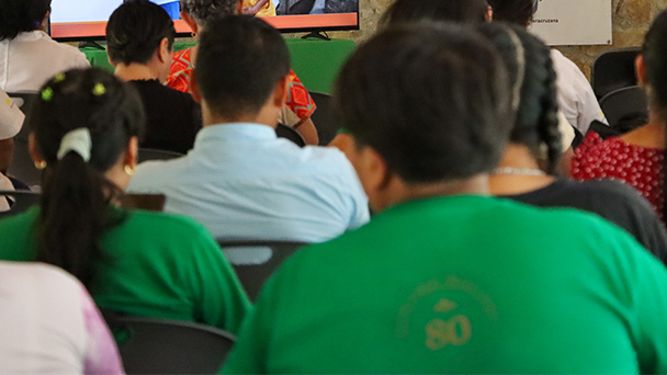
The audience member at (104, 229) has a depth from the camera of 2.21 metres.
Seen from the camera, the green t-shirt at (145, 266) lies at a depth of 2.22 metres.
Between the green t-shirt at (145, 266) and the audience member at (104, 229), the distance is 0.09 metres.
